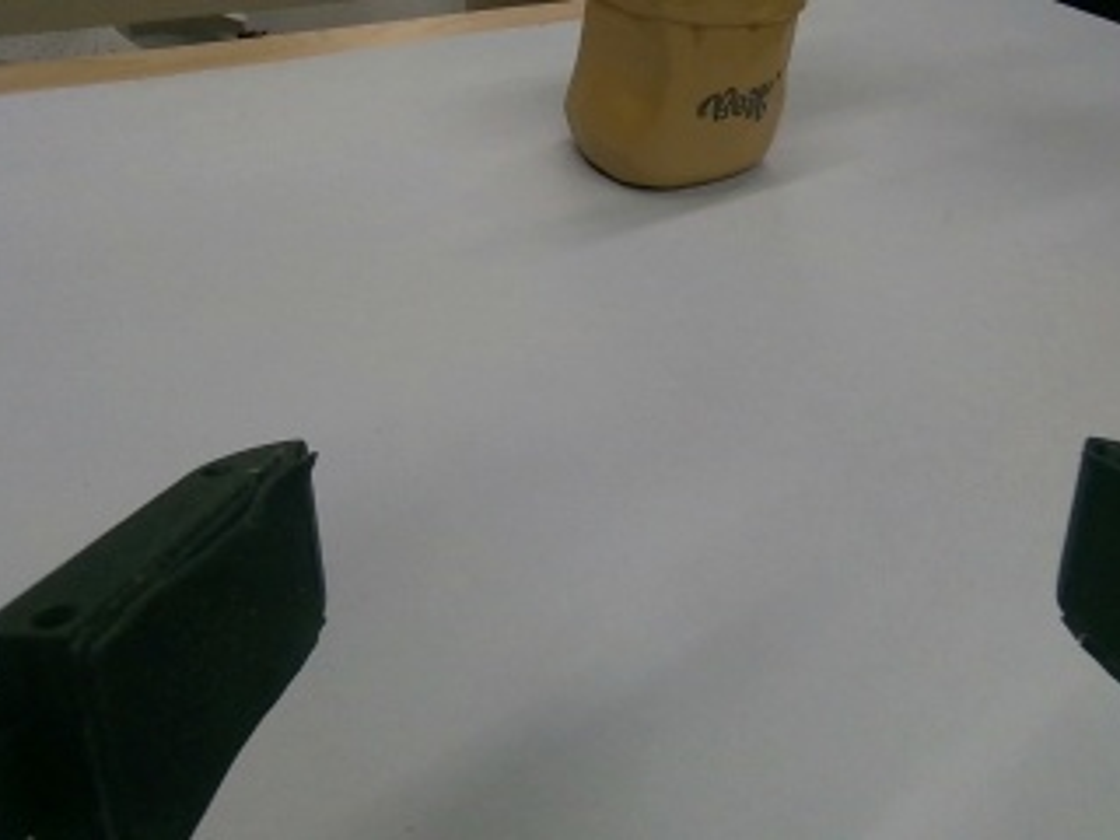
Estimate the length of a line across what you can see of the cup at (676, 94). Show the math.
Real span: about 8.0 cm
Edges: (568, 94), (782, 94)
Apparent span = 782 - 568 = 214 px
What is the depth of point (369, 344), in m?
0.209
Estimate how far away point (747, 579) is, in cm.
16.4
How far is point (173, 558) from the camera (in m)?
0.064
